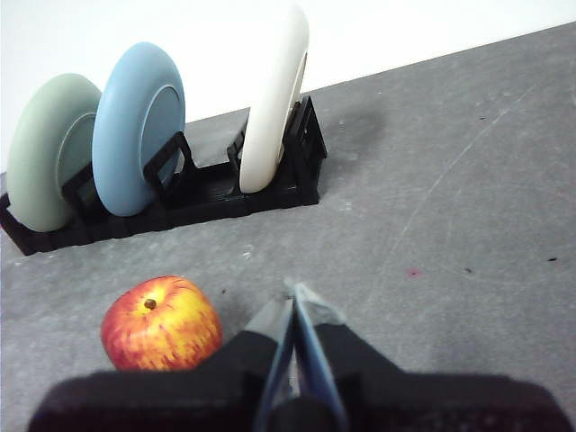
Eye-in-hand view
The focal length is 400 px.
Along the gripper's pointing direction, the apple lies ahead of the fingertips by 0.086m.
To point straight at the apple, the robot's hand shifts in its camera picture down.
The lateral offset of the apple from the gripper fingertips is 0.079m to the left.
